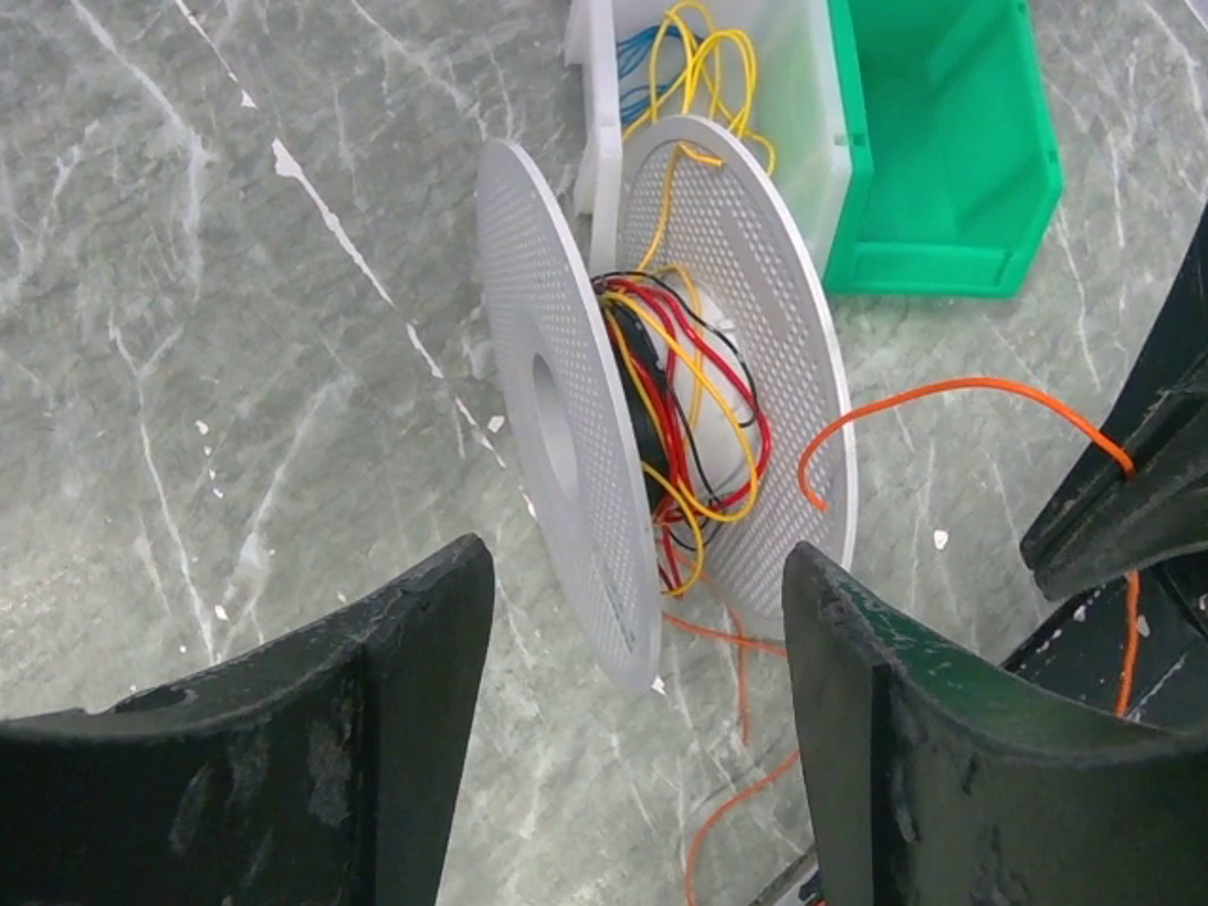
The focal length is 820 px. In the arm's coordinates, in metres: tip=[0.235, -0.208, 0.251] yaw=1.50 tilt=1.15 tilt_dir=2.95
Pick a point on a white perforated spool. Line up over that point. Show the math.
White perforated spool: pixel (535, 234)
Going straight down, the gripper lands at: (521, 620)
Error right in the picture ≈ -0.016 m
Error up in the picture ≈ 0.102 m
Picture right, in the arm's axes = (cos(yaw), sin(yaw)) = (cos(1.50), sin(1.50)) = (0.071, 0.997)
Picture up, in the arm's axes = (-sin(yaw), cos(yaw)) = (-0.997, 0.071)
Move = error right × picture right + error up × picture up = -0.016 × (0.071, 0.997) + 0.102 × (-0.997, 0.071) = (-0.103, -0.009) m
New position = tip + move = (0.235, -0.208) + (-0.103, -0.009) = (0.132, -0.217) m
Length of the move = √((-0.103)² + (-0.009)²) = 0.103 m
Lined up before the move (within 0.02 m)? 0.103 ≥ 0.02, so no
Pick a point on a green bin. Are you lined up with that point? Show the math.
Green bin: pixel (952, 197)
Going straight down, the gripper lands at: (521, 620)
Error right in the picture ≈ 0.241 m
Error up in the picture ≈ 0.255 m
Picture right, in the arm's axes = (cos(yaw), sin(yaw)) = (cos(1.50), sin(1.50)) = (0.071, 0.997)
Picture up, in the arm's axes = (-sin(yaw), cos(yaw)) = (-0.997, 0.071)
Move = error right × picture right + error up × picture up = 0.241 × (0.071, 0.997) + 0.255 × (-0.997, 0.071) = (-0.237, 0.258) m
New position = tip + move = (0.235, -0.208) + (-0.237, 0.258) = (-0.002, 0.050) m
Length of the move = √((-0.237)² + 0.258²) = 0.350 m
Lined up (within 0.02 m)? 0.350 ≥ 0.02, so no
